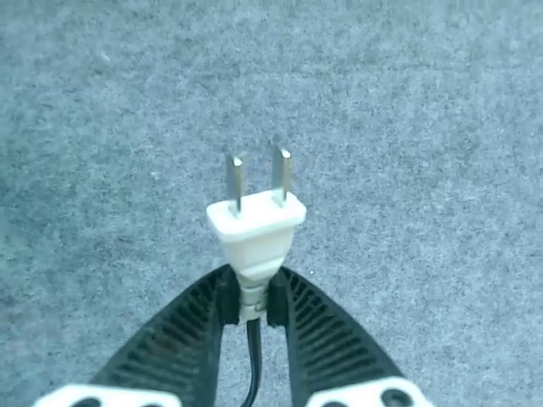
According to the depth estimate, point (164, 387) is 7.7 cm from the camera.
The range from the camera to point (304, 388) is 7.9 cm.
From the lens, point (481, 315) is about 24.2 cm away.
